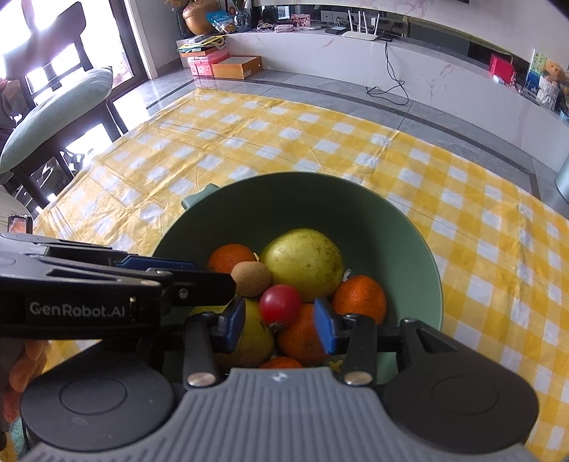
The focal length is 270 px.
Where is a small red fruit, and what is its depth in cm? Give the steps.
Location: (281, 300)
Opposite edges: (275, 285), (286, 327)
Apparent span = sqrt((286 - 275)**2 + (327 - 285)**2) = 43 px
Physical span ~ 2.9 cm
Depth = focal length * physical span / apparent span = 270 * 2.9 / 43 = 18.2 cm
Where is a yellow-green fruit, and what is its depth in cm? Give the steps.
Location: (301, 258)
Opposite edges: (274, 284), (336, 247)
Apparent span = sqrt((336 - 274)**2 + (284 - 247)**2) = 72 px
Physical span ~ 5.5 cm
Depth = focal length * physical span / apparent span = 270 * 5.5 / 72 = 20.6 cm
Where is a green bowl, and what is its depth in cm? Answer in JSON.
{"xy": [380, 244], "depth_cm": 20.4}
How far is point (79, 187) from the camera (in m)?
0.388
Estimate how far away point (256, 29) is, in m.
1.483
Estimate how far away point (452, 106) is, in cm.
111.9
